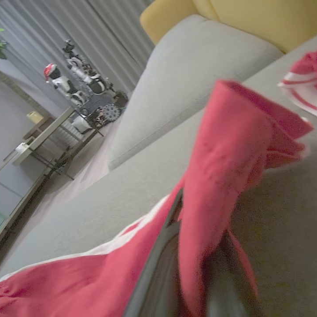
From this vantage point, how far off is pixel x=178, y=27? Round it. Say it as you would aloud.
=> two hundred five centimetres
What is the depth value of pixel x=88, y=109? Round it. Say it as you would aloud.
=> three hundred eight centimetres
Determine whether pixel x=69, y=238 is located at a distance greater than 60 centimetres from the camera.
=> no
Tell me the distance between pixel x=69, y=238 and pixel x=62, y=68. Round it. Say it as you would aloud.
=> three hundred eighty-six centimetres
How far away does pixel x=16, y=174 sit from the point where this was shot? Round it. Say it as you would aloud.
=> two hundred thirty-seven centimetres
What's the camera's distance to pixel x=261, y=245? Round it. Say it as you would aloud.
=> thirteen centimetres
